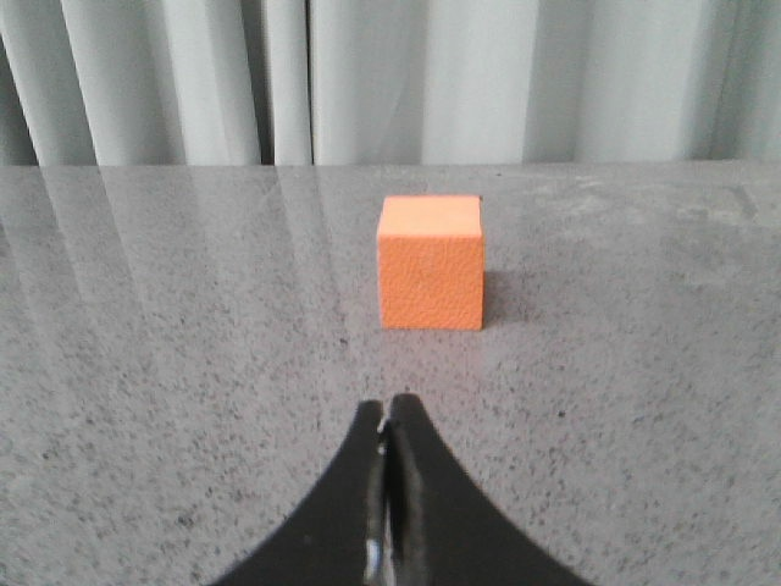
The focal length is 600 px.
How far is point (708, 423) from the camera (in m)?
0.271
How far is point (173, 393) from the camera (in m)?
0.306
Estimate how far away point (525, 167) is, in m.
0.634
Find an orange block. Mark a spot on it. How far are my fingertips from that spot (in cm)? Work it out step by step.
Where the fingertips would meet: pixel (401, 443), depth ~ 11.7 cm
Orange block: pixel (430, 235), depth ~ 32.5 cm
Ahead = object depth - fingertip depth = 32.5 - 11.7 = 20.8 cm
Right of the fingertips ~ 2.1 cm
Down from the fingertips ~ -5.6 cm
Distance = sqrt(ahead**2 + right**2 + down**2) = sqrt(20.8**2 + 2.1**2 + (-5.6)**2) = 21.6 cm
